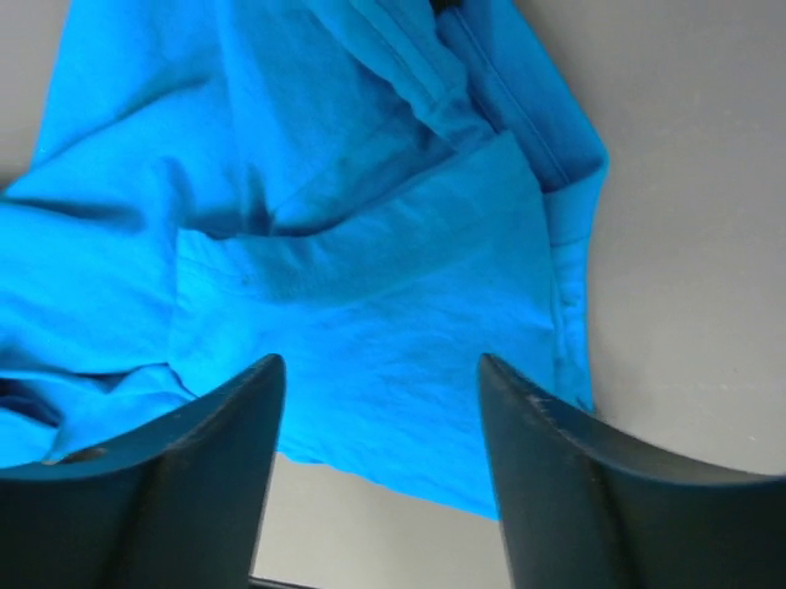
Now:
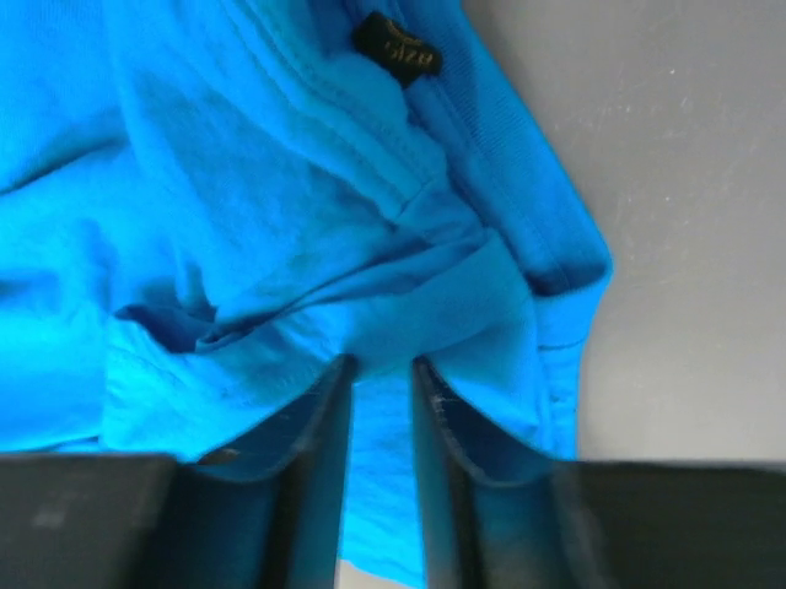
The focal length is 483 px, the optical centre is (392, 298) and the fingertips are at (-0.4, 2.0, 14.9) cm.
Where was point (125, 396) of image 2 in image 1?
[188, 307]
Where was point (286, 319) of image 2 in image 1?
[330, 232]
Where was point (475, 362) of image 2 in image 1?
[490, 261]
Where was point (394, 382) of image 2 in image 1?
[423, 295]
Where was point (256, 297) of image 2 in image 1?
[307, 204]
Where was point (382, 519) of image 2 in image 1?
[412, 428]
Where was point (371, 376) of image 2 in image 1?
[401, 282]
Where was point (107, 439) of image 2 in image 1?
[172, 352]
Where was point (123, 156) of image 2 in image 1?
[206, 88]
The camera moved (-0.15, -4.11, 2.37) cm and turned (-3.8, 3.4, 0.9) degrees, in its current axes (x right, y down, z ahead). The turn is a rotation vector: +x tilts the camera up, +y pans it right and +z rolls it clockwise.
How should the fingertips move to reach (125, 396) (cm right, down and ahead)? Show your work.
Match in image 1: (188, 307)
Lens distortion: small
Corrected for the turn = (188, 307) rotated by (3.8, -3.4, -0.9) degrees = (153, 278)
Disparity in y = 278 - 396 = -118 px
Pixels from centre = 278 - 298 = -20 px
Depth = (focal length * move down - pixels from centre * move ahead) / disparity = (483 * (-4.11) - (-20) * 2.37) / (-118) = (-1985.13 - (-47.4)) / (-118) = -1937.73 / (-118) = 16.4 cm
Right of the camera ≈ -9.2 cm
Down from the camera ≈ 3.4 cm
Offset = (right, down, depth) - fingertips = (-9.2, 3.4, 16.4) - (-0.4, 2.0, 14.9) = (-8.8, 1.4, 1.5) cm
If I closed now, would that point be between the fingertips? no
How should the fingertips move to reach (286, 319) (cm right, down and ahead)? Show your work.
Match in image 1: (330, 232)
Lens distortion: small
Corrected for the turn = (330, 232) rotated by (3.8, -3.4, -0.9) degrees = (298, 199)
Disparity in y = 199 - 319 = -120 px
Pixels from centre = 199 - 298 = -99 px
Depth = (focal length * move down - pixels from centre * move ahead) / disparity = (483 * (-4.11) - (-99) * 2.37) / (-120) = (-1985.13 - (-234.63)) / (-120) = -1750.5 / (-120) = 14.6 cm
Right of the camera = (x - centre x) * depth / focal length = (286 - 392) * 14.6 / 483 = -3.2 cm
Down from the camera = (y - centre y) * depth / focal length = (319 - 298) * 14.6 / 483 = 0.6 cm
Offset = (right, down, depth) - fingertips = (-3.2, 0.6, 14.6) - (-0.4, 2.0, 14.9) = (-2.8, -1.4, -0.3) cm
If I closed now, would that point be between the fingertips? maybe
